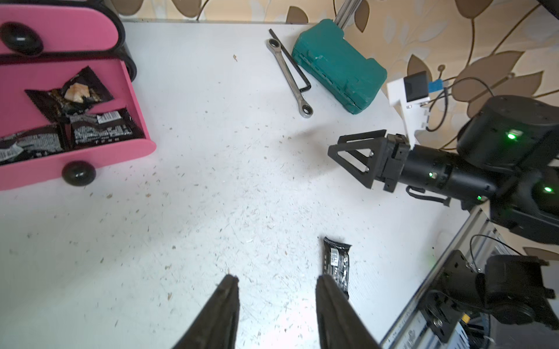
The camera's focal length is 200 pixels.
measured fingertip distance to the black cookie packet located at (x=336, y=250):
27.0 cm.
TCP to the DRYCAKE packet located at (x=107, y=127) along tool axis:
20.7 cm.
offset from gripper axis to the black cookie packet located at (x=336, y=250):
Right 10.0 cm, down 17.4 cm.
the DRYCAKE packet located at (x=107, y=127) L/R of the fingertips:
Left.
